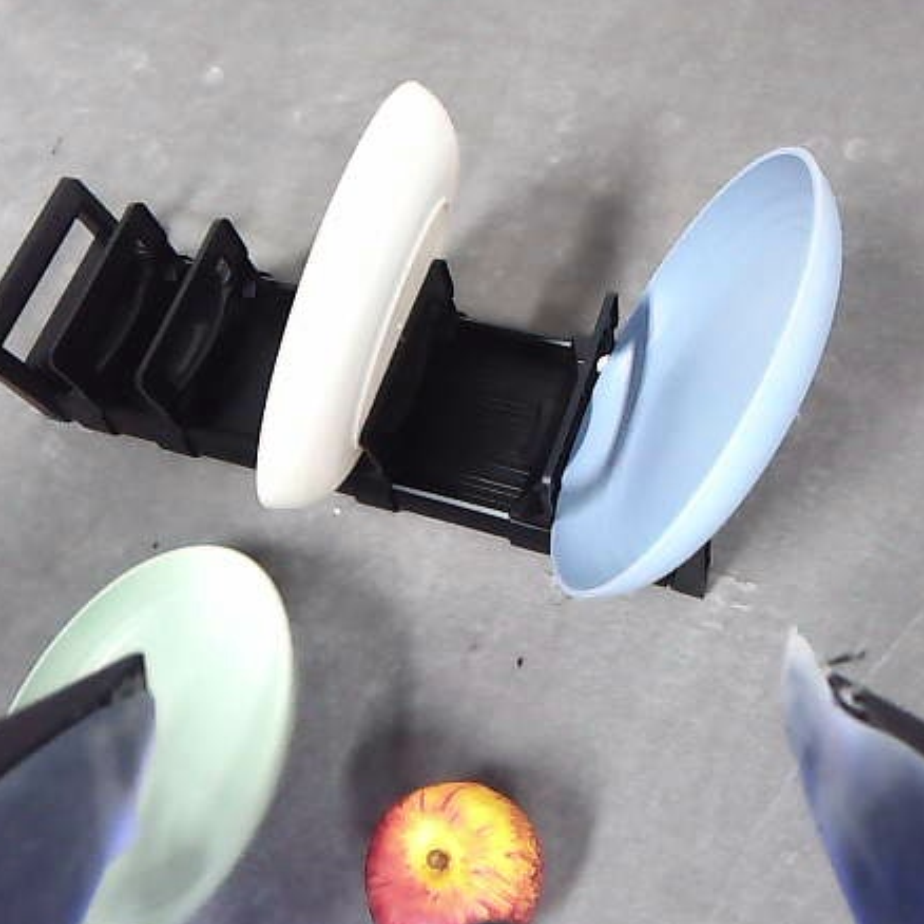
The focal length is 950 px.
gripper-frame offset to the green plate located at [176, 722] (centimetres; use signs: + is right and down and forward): -15.0, 20.7, 29.1
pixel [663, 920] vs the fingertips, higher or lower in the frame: lower
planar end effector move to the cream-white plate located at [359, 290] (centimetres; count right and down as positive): -4.0, -2.0
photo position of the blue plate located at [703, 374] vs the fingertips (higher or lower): higher
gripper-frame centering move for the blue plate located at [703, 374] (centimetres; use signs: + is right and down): 9.8, 2.7
